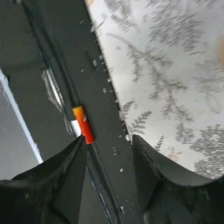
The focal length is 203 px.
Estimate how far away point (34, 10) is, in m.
0.193
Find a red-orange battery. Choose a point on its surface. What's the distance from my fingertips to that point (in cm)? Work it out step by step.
Where the fingertips would meet: at (109, 139), depth ≈ 14.9 cm
Red-orange battery: at (83, 124), depth ≈ 21.7 cm
Ahead = object depth − fingertip depth = 21.7 − 14.9 = 6.8 cm
Right of the fingertips ≈ -2.8 cm
Down from the fingertips ≈ -0.7 cm
Total distance = √(ahead² + right² + down²) = √(6.8² + (-2.8)² + (-0.7)²) = 7.4 cm
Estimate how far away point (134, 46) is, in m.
0.182
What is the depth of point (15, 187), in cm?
4.3
